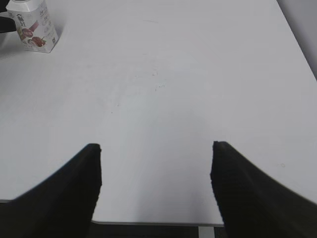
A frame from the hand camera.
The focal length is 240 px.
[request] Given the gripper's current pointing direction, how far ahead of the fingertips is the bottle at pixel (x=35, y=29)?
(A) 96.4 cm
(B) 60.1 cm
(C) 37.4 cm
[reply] (C)
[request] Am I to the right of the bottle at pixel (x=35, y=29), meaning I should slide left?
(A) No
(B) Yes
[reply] (B)
